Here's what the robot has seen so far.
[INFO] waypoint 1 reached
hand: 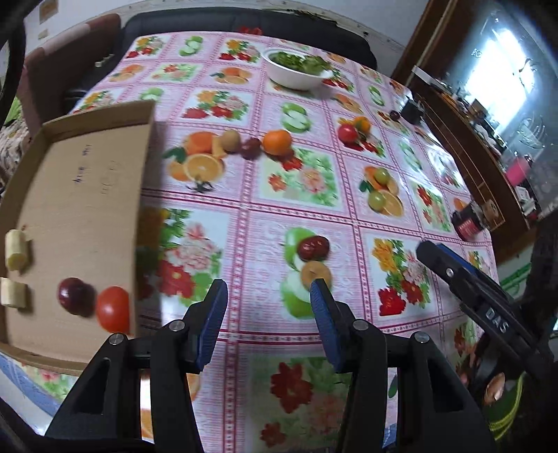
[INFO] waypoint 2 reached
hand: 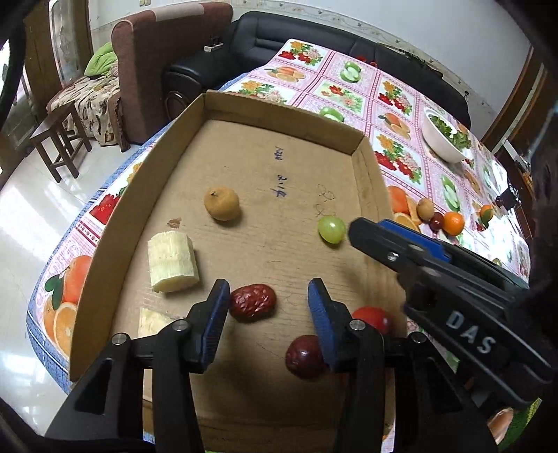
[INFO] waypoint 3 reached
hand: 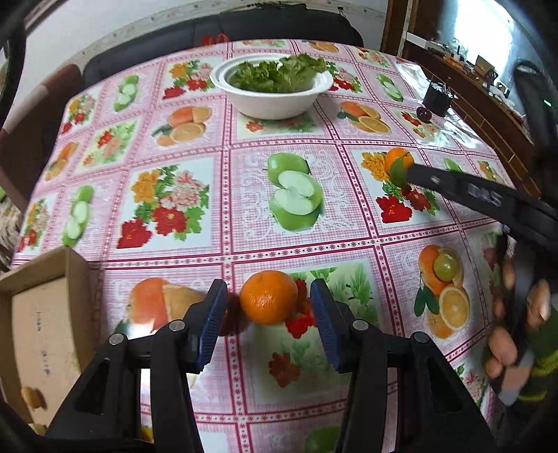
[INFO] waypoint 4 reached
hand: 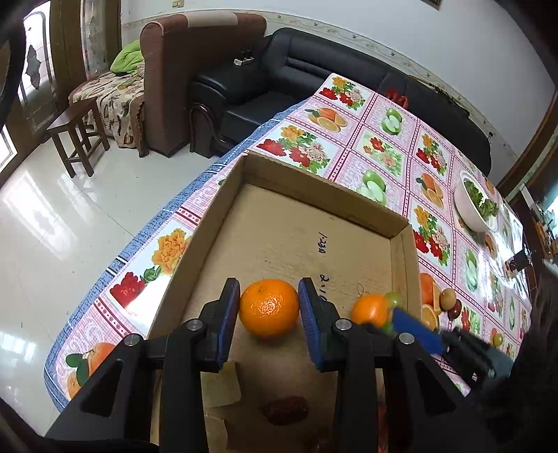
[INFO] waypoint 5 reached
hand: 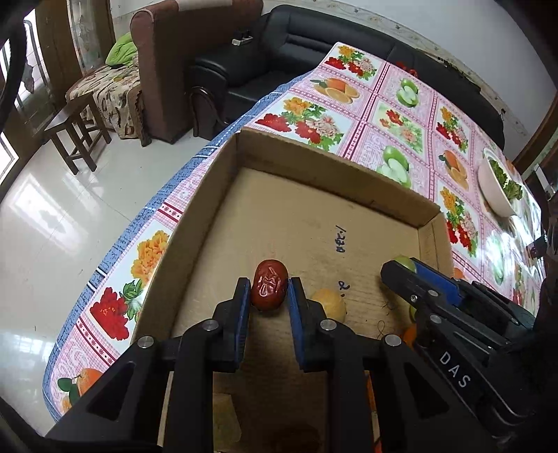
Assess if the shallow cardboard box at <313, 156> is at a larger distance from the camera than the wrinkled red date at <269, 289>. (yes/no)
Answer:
yes
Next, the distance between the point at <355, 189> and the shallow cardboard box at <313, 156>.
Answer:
~48 millimeters
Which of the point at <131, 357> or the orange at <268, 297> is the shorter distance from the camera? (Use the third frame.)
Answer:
the point at <131, 357>
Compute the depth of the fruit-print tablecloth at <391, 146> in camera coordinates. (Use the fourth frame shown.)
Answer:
~356 millimeters
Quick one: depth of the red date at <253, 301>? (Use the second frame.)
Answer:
~125 millimeters
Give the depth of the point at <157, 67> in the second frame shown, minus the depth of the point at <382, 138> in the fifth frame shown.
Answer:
599 millimeters
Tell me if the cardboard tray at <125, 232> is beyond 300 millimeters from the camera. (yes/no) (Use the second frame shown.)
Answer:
no
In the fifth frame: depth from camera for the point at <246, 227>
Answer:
~156 millimeters
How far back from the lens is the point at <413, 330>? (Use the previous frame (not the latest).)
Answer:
~117 millimeters
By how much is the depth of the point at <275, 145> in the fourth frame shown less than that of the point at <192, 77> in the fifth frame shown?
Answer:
638 millimeters
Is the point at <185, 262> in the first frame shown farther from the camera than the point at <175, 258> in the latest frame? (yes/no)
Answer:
yes
